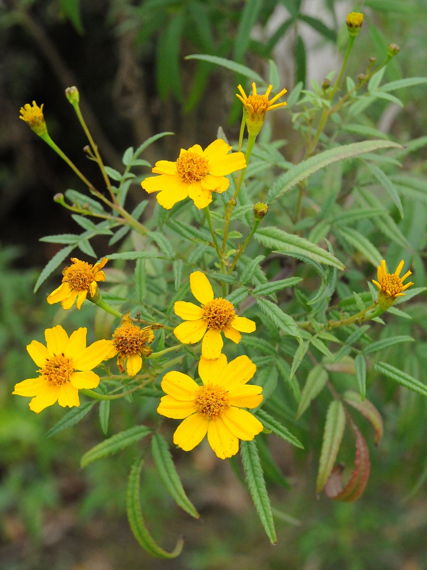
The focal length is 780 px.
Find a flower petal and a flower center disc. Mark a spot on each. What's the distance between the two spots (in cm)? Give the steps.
Flower petal: at (222, 439), depth ≈ 24.4 cm
Flower center disc: at (211, 401), depth ≈ 24.1 cm
Difference across the image ≈ 1.3 cm
Depth difference = 24.4 - 24.1 = 0.3 cm
Distance = √(difference across the image² + depth difference²) = √(1.3² + 0.3²) = 1.3 cm
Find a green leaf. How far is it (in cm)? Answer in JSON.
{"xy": [321, 163], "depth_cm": 27.4}
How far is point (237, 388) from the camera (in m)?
0.24
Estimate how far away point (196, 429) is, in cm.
24.5
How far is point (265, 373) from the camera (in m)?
0.28
